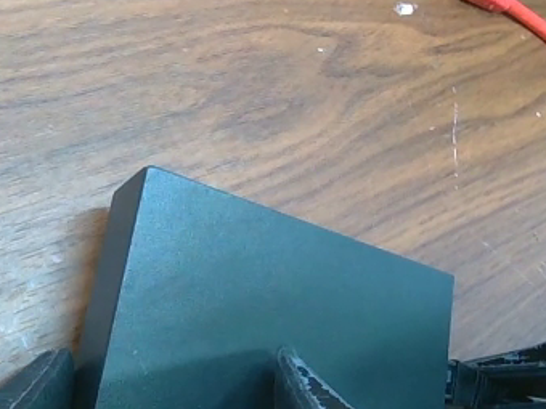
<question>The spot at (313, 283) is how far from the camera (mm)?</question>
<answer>~161 millimetres</answer>
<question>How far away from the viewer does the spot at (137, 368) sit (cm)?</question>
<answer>~13.1 centimetres</answer>
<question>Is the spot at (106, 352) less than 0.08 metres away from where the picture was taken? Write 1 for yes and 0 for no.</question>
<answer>0</answer>
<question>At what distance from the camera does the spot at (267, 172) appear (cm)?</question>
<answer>~20.3 centimetres</answer>
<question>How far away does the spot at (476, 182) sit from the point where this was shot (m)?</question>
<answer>~0.258 metres</answer>
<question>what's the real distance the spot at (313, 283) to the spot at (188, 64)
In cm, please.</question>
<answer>~8.3 centimetres</answer>
